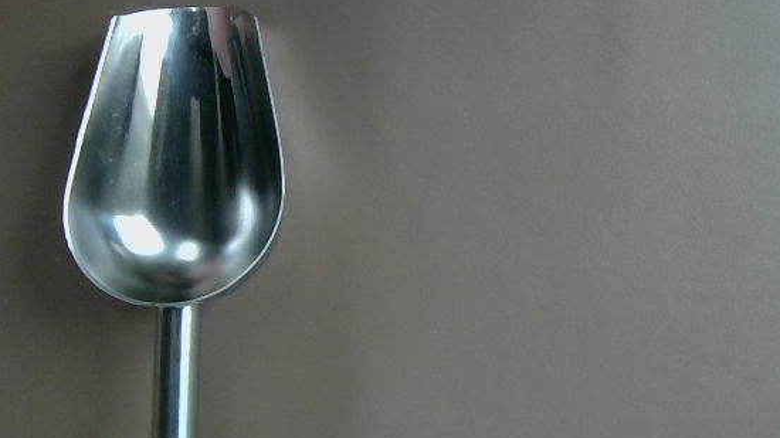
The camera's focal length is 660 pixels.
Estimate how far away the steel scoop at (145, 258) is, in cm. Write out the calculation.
Real size ≈ 7.4 cm
Opposite edges: (68, 241), (238, 280)
Apparent size = √((238 − 68)² + (280 − 241)²) = 174 px
Depth = focal length × real size ÷ apparent size = 660 × 7.4 ÷ 174 = 28.1 cm
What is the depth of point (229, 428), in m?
0.327
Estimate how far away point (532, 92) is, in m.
0.329
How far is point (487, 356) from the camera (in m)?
0.328
